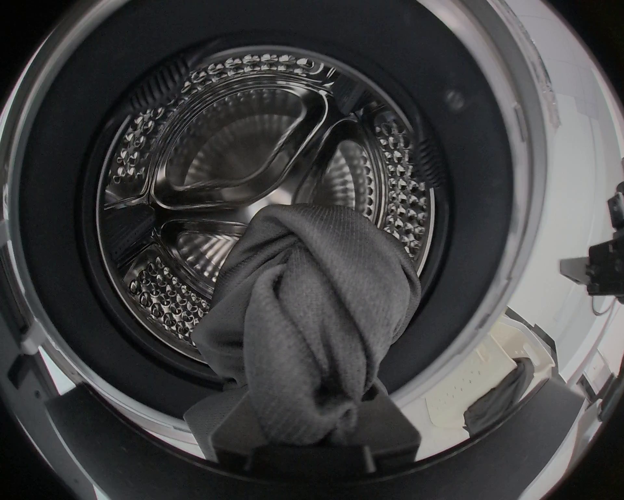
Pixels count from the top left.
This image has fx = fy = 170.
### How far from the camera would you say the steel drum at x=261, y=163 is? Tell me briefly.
About 276 millimetres.

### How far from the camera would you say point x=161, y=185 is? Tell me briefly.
About 245 millimetres.

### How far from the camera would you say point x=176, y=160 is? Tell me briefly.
About 246 millimetres.

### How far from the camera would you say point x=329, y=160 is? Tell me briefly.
About 307 millimetres.

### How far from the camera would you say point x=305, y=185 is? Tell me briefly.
About 301 millimetres.

